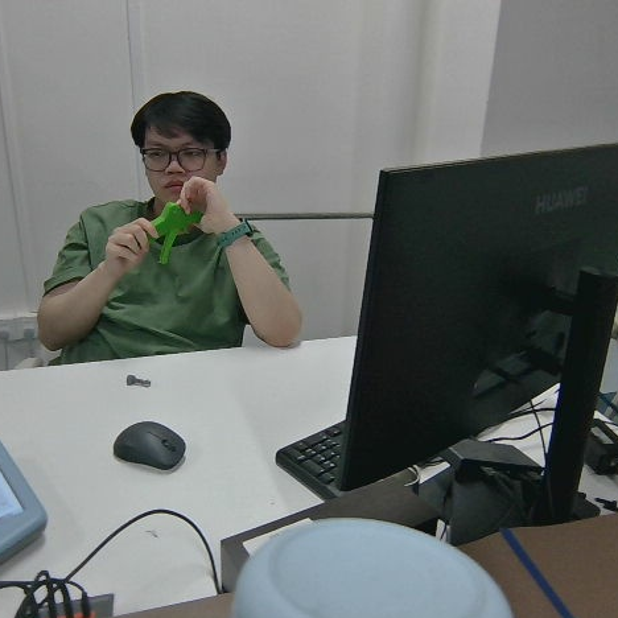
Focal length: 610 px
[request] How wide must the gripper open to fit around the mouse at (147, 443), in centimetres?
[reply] 5.9 cm
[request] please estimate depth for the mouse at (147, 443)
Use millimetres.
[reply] 852 mm
